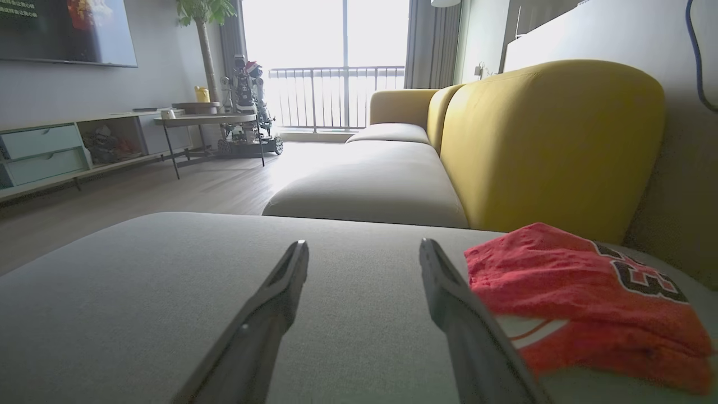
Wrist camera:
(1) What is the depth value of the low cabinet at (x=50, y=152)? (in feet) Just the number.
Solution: 5.7
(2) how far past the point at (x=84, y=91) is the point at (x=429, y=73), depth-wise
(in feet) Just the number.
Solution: 4.2
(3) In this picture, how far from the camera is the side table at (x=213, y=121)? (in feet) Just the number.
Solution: 7.7
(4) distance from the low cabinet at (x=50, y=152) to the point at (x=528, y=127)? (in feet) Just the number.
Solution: 8.7
